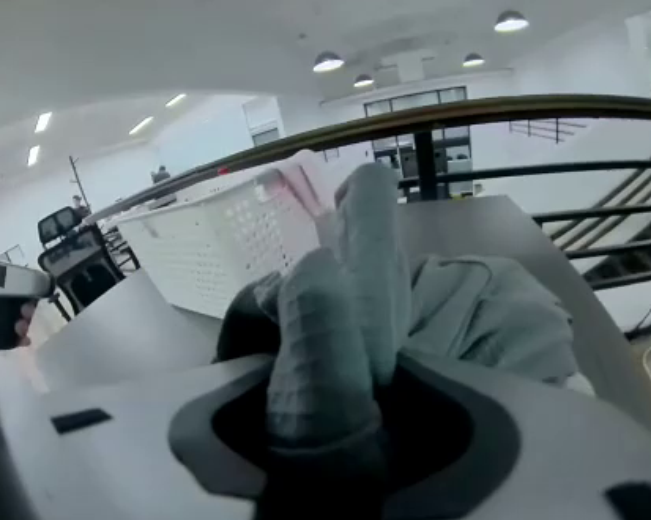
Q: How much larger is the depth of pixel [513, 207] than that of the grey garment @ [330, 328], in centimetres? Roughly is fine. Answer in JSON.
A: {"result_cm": 40}
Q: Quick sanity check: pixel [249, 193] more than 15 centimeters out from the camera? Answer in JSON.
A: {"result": true}
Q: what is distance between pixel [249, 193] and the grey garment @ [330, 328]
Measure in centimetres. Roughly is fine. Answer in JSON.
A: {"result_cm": 28}
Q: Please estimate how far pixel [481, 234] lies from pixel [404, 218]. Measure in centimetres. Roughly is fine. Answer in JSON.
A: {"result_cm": 21}
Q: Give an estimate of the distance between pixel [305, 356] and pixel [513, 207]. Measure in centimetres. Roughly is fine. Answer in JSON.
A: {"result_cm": 64}
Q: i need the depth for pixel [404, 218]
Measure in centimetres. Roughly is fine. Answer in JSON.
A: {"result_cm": 59}
